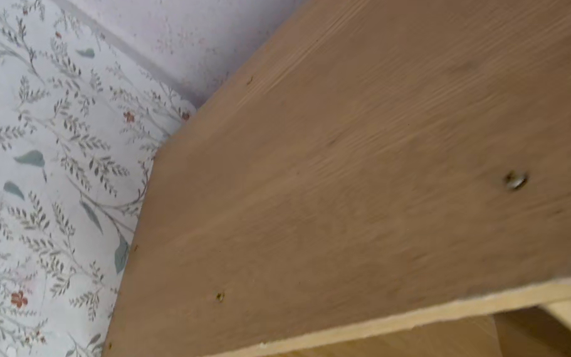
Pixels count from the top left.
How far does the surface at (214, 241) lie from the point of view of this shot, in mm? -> Depth: 289 mm.
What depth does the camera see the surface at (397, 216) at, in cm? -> Estimated at 19.4 cm.
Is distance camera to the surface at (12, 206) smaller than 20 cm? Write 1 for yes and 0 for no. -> 0
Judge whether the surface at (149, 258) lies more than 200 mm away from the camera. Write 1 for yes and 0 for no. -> 1
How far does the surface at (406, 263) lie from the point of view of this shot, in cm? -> It's 18.0 cm away.
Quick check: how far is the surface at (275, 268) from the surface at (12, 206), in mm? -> My estimate is 257 mm.
